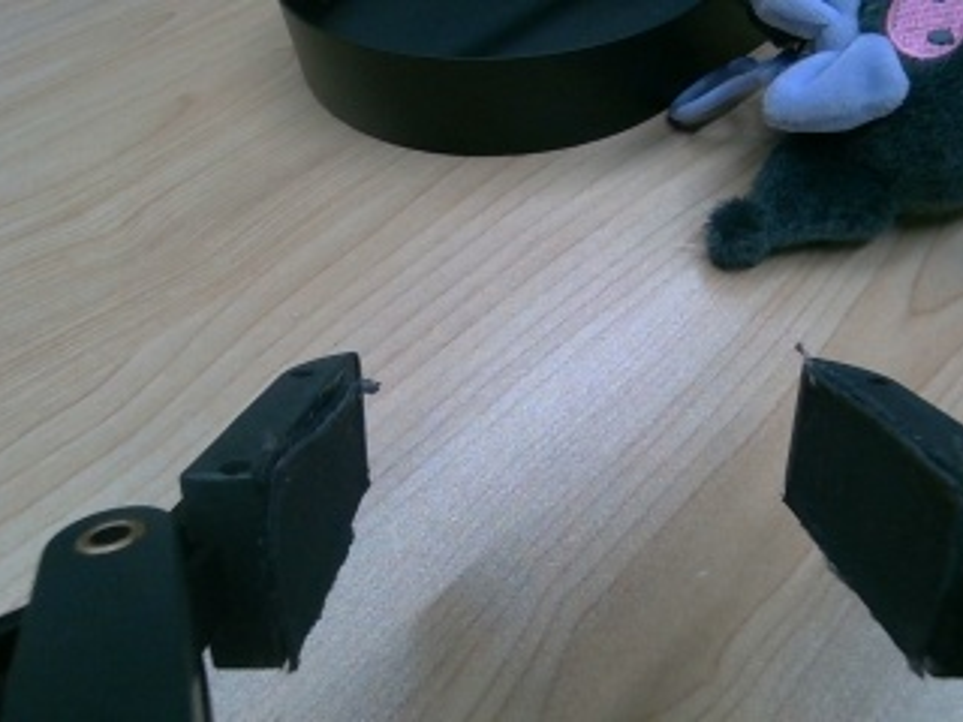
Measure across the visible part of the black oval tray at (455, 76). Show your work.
Physical span ≈ 12.3 cm
Edges: (305, 76), (696, 76)
Span in pixels = 696 - 305 = 391 px
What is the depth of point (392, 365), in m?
0.15
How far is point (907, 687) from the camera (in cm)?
10.7
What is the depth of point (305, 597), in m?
0.08
